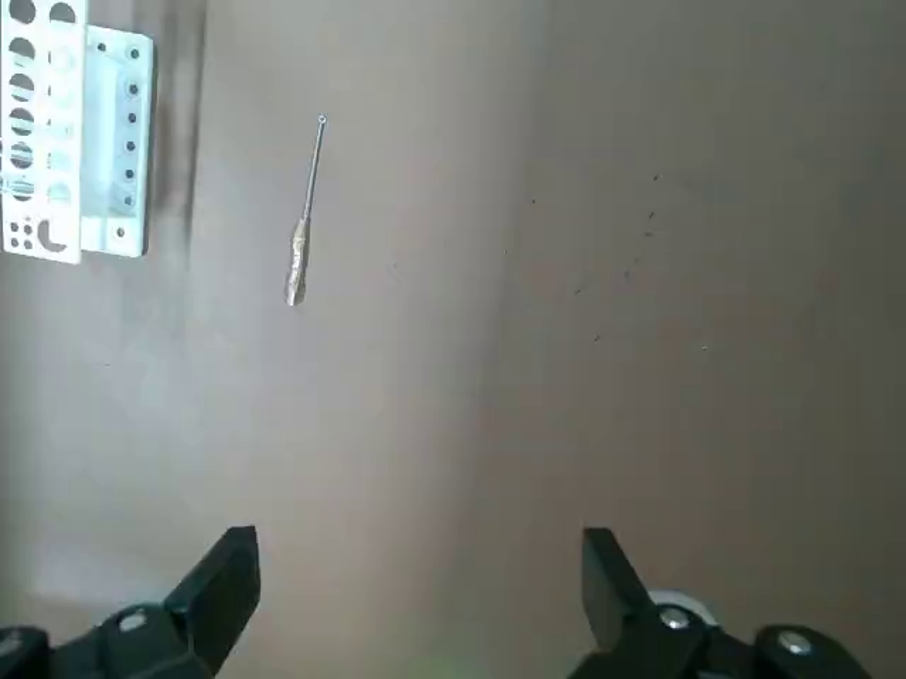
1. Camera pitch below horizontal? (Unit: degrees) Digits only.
78
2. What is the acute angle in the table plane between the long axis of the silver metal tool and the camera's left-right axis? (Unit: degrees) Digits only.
80
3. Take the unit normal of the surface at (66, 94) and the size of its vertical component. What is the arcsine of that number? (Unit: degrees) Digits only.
82
